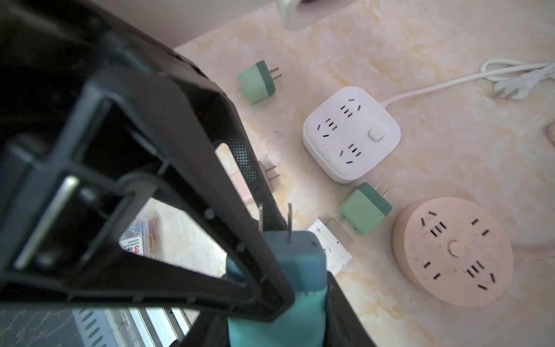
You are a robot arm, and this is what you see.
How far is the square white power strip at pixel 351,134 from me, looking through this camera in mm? About 237 millimeters.
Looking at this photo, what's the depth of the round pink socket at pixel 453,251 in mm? The depth is 198 millimeters.
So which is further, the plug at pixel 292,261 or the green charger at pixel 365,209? the green charger
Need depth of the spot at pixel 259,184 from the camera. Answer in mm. I'd estimate 103 millimeters.
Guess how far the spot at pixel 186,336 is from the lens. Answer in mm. The spot at pixel 186,336 sits about 61 millimeters away.
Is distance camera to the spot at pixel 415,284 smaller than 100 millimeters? No
